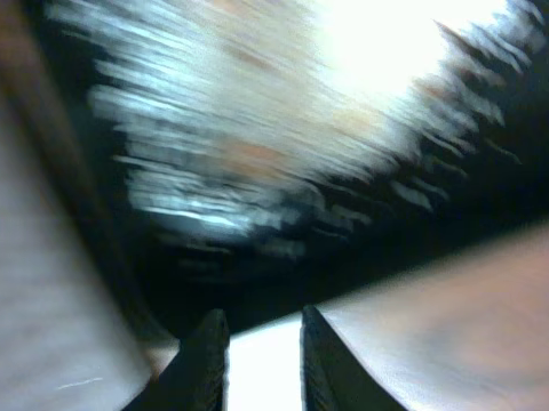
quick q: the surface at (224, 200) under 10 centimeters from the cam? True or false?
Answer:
false
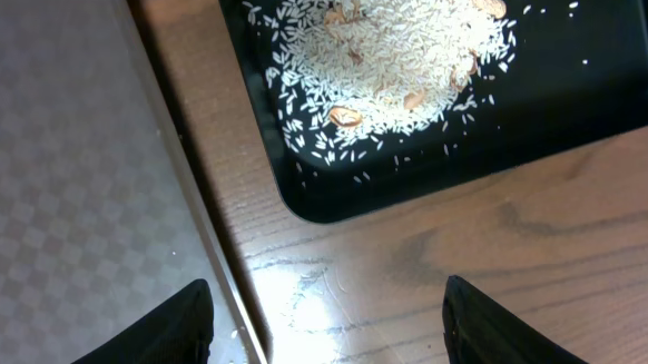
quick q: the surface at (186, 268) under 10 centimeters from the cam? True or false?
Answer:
false
